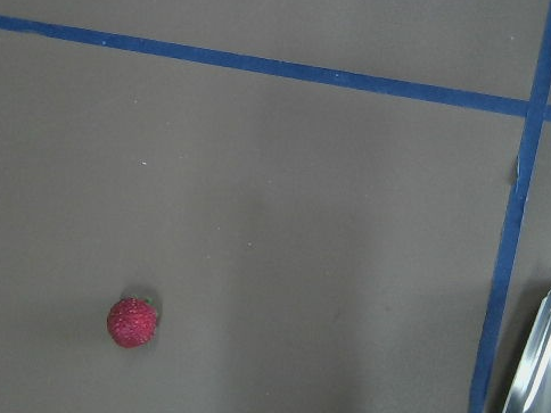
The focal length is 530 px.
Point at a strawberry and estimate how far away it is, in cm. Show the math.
Pixel: (132, 317)
Opposite edges: (132, 297), (132, 347)
Size in the image = 347 - 297 = 50 px
True size ≈ 3.2 cm
Depth = focal length * true size / size in the image = 530 * 3.2 / 50 = 33.9 cm
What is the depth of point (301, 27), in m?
0.35
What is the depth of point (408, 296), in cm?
33.6
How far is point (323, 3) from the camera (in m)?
0.35
